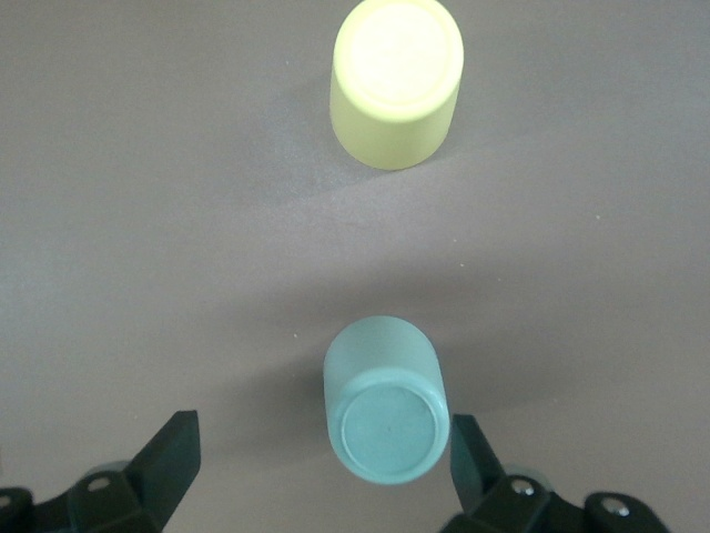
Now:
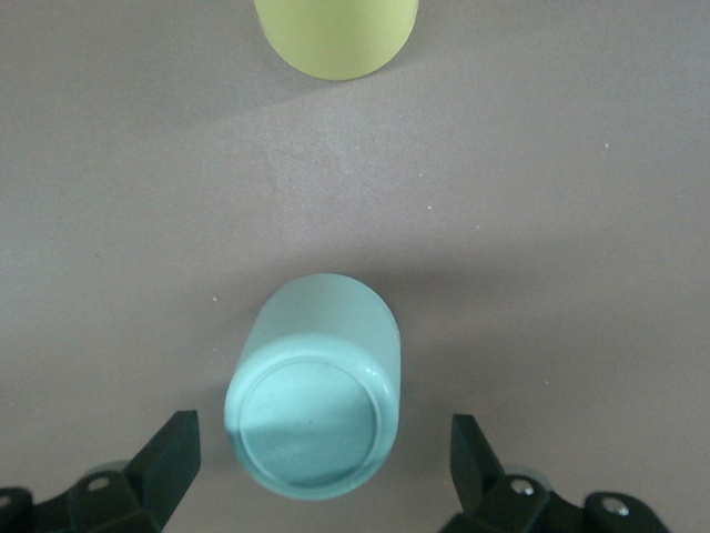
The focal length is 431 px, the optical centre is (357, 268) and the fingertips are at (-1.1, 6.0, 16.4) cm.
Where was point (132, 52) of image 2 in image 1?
[236, 149]
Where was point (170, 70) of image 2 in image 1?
[265, 162]
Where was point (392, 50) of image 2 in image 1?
[433, 149]
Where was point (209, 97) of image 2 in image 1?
[293, 182]
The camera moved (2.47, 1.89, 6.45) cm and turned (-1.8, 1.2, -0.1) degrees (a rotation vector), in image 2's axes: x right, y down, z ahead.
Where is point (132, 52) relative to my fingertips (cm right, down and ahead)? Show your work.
Same point in image 1: (236, 149)
Lens distortion: small
Without the rotation = (236, 149) rotated by (1.8, -1.2, 0.1) degrees = (225, 133)
Disparity in x = 225 - 132 = 93 px
Pixels from centre = 225 - 357 = -132 px
Depth = (focal length * move right - pixels from centre * move ahead) / disparity = (431 * 2.47 - (-132) * 6.45) / 93 = (1064.57 - (-851.4)) / 93 = 1915.97 / 93 = 20.6 cm
Right of the camera ≈ -11.0 cm
Down from the camera ≈ -10.5 cm
Offset = (right, down, depth) - fingertips = (-11.0, -10.5, 20.6) - (-1.1, 6.0, 16.4) = (-9.9, -16.5, 4.2) cm
Is that point where the fingertips would close? no
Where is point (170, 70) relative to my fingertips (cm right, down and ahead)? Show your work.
Same point in image 1: (265, 162)
Lens distortion: small
Without the rotation = (265, 162) rotated by (1.8, -1.2, 0.1) degrees = (255, 147)
Disparity in x = 255 - 170 = 85 px
Pixels from centre = 255 - 357 = -102 px
Depth = (focal length * move right - pixels from centre * move ahead) / disparity = (431 * 2.47 - (-102) * 6.45) / 85 = (1064.57 - (-657.9)) / 85 = 1722.47 / 85 = 20.3 cm
Right of the camera ≈ -8.9 cm
Down from the camera ≈ -9.4 cm
Offset = (right, down, depth) - fingertips = (-8.9, -9.4, 20.3) - (-1.1, 6.0, 16.4) = (-7.8, -15.4, 3.9) cm
Is that point where the fingertips would close? no
